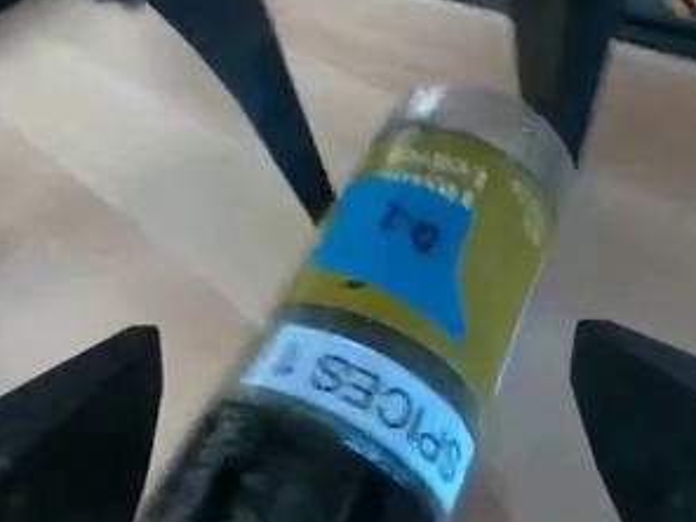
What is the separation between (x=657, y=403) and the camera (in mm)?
90

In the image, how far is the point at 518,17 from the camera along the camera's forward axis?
0.570 ft

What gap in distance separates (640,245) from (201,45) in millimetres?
106

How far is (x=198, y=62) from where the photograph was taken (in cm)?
28.5

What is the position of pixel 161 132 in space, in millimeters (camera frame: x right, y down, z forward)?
(-64, -44, 255)

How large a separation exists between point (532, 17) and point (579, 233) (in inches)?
2.02

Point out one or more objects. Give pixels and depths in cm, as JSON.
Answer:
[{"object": "tipped-over spice jar", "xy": [372, 332], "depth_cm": 12.0}, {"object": "dark lid", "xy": [285, 513], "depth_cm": 10.5}]

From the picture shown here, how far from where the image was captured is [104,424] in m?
0.08

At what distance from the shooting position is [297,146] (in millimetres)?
159

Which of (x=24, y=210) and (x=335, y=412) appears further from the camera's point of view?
(x=24, y=210)

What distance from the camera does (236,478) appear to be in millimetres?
108

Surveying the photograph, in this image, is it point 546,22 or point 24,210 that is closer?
point 546,22

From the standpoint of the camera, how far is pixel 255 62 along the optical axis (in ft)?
0.48

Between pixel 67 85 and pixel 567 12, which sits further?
pixel 67 85

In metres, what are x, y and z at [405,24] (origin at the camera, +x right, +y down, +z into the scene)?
(0.020, -0.084, 0.267)

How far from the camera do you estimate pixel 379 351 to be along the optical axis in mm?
119

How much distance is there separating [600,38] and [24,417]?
13.1 centimetres
